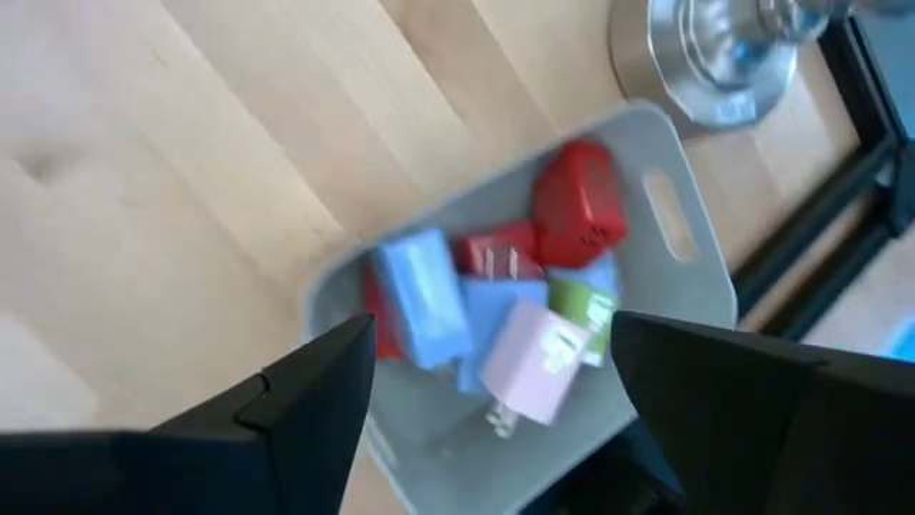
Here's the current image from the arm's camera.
- Is the gripper more to the left than the red block @ column 579, row 219 is?
- Yes
- How far do I shift left or right to line up with the blue block @ column 411, row 259 (mm)?
- Left 30 millimetres
- What's the along-axis gap between the gripper tips and the red block @ column 579, row 219 (mm)?
- 131 millimetres
- distance from camera to the blue block @ column 411, row 259 (mm)?
- 203 millimetres
